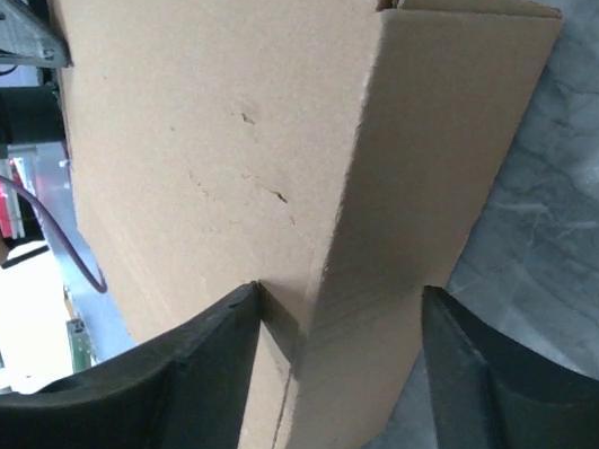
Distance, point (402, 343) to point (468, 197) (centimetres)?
6.2 centimetres
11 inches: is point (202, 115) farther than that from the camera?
No
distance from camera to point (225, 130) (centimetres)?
14.7 centimetres
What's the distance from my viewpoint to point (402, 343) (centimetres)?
17.3 centimetres
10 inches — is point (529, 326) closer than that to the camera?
Yes
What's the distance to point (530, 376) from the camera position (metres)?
0.072 metres
